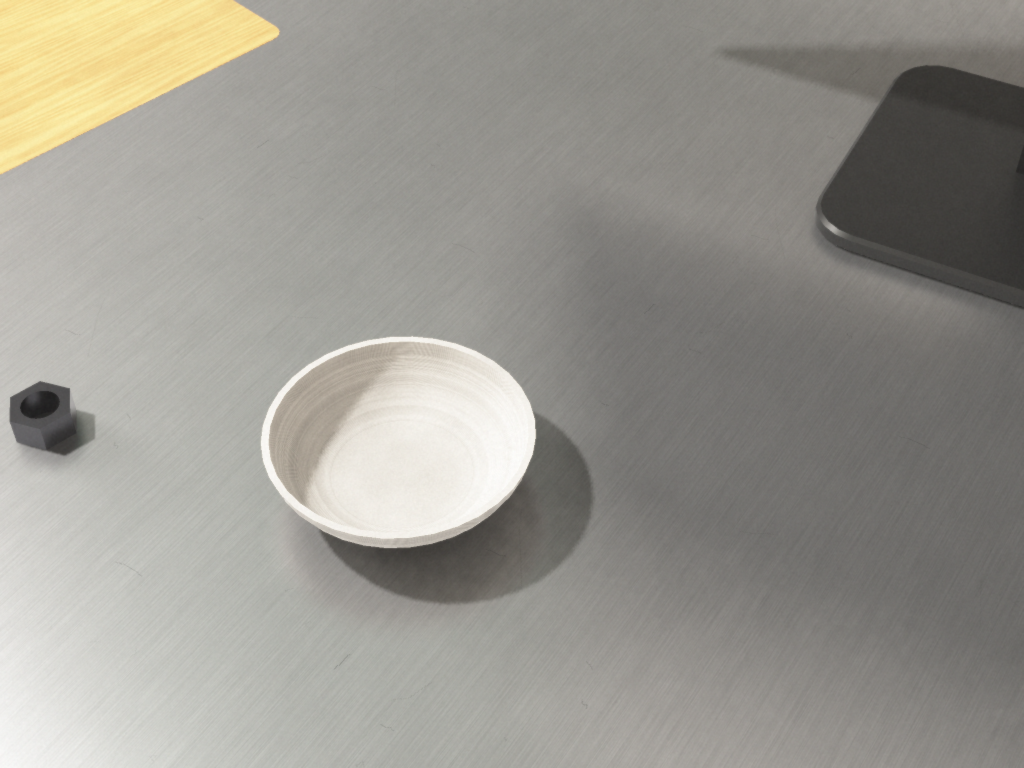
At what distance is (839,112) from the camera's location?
82.6 centimetres

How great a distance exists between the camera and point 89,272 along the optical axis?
73.3 cm

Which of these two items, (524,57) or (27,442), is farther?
(524,57)

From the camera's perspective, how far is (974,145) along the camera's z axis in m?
0.788

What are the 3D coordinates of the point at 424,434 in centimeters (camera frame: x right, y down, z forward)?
(-3.8, 2.2, 65.2)

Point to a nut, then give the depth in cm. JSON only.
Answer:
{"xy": [38, 405], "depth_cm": 66.2}

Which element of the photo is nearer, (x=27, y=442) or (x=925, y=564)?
(x=925, y=564)

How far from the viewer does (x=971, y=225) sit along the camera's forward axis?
74.2cm

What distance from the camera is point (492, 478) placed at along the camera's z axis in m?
0.628

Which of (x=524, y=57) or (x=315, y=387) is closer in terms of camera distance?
(x=315, y=387)

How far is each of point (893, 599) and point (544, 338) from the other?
0.203 metres

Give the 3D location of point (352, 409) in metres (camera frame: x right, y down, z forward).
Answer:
(-0.070, 0.011, 0.655)

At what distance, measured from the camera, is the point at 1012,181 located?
767 millimetres

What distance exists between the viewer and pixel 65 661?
574 mm

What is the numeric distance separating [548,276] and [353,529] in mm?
201

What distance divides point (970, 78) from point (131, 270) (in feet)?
1.528

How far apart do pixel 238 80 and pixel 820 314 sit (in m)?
0.359

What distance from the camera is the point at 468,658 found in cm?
57.5
